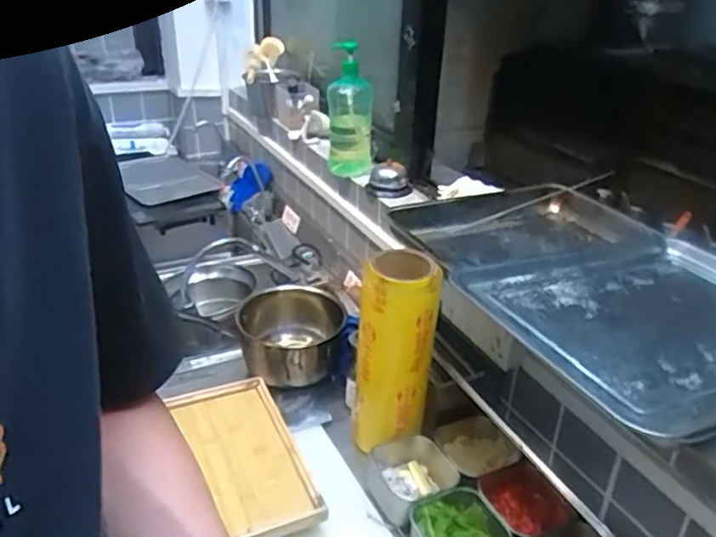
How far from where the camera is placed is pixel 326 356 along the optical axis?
105.8 centimetres

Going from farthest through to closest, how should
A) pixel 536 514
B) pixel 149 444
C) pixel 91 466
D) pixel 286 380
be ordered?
1. pixel 286 380
2. pixel 536 514
3. pixel 149 444
4. pixel 91 466

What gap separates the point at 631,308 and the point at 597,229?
31.2cm

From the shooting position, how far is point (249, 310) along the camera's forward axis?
1.084 m

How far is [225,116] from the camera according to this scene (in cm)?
201.2

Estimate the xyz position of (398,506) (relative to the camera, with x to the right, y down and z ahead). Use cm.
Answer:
(5.3, 31.3, 82.4)

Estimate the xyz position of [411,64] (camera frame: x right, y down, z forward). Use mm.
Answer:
(105, -402, 1235)

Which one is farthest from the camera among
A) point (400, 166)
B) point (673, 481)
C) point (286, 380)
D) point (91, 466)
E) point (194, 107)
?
point (194, 107)

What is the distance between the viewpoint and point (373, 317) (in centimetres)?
82.3

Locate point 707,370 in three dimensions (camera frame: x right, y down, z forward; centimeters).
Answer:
(37.5, 11.0, 67.5)

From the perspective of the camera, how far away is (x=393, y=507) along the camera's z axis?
82.7 cm

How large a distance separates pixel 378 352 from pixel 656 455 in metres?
0.351

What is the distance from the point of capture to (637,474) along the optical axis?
29.43 inches

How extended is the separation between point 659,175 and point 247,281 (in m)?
1.638

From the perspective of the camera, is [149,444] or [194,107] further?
[194,107]

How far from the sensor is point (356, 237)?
1.364m

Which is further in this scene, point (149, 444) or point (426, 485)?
point (426, 485)

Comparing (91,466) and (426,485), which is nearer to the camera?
(91,466)

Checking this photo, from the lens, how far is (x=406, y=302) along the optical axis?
80.5cm

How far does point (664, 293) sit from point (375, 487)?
0.466 metres

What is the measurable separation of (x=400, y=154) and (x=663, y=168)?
4.519ft

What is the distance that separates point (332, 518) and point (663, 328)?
47.9cm

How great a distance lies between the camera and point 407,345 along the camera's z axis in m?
0.834
